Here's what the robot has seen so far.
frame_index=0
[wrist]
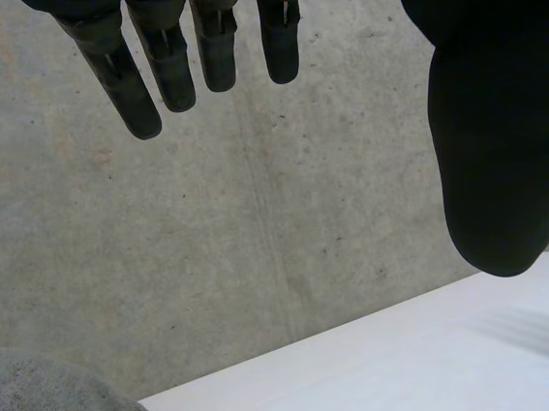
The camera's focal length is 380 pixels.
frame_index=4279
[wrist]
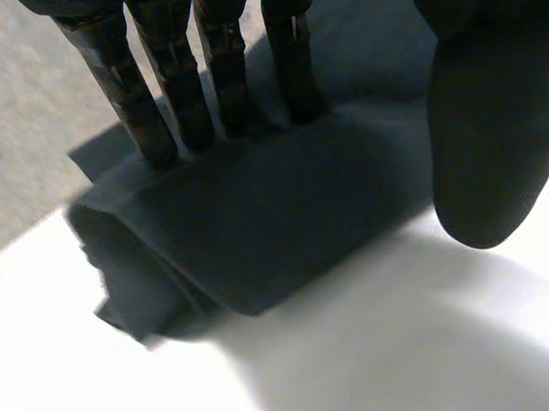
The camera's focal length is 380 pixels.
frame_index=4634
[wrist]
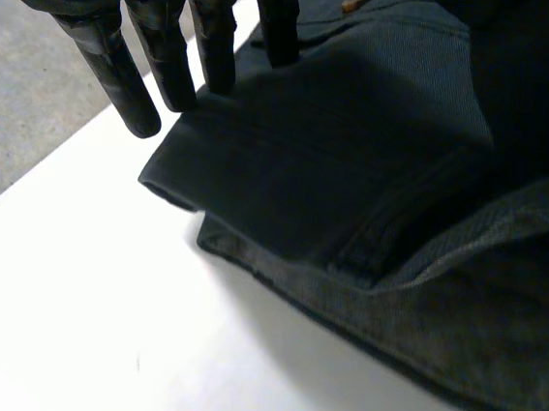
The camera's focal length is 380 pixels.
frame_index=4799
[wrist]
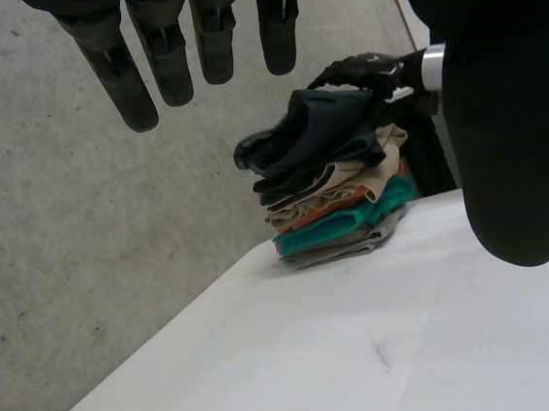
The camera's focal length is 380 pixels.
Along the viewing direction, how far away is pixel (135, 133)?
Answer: The camera is 32.1 in from pixel (135, 133).
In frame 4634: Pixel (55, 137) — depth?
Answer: Close to 23.0 in.
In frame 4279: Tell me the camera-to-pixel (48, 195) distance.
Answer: Close to 22.0 in.
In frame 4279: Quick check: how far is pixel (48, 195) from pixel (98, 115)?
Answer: Close to 5.4 in.
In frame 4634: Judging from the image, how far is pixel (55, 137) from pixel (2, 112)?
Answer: I'd say 2.8 in.
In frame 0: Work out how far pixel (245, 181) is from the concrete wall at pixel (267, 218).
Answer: Roughly 3.2 in.
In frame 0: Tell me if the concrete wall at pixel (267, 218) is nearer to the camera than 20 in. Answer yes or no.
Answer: no
